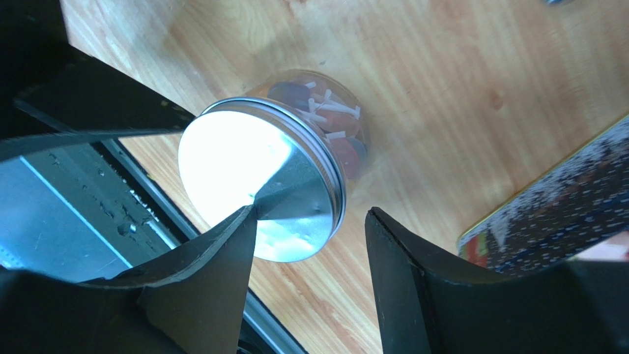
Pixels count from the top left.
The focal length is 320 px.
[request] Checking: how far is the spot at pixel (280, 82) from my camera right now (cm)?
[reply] 16.3
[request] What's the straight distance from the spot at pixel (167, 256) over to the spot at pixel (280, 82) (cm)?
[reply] 10.6
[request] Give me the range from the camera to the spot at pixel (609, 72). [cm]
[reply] 12.5
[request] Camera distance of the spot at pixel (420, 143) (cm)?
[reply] 17.1
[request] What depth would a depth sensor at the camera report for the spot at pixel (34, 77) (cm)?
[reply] 16.0
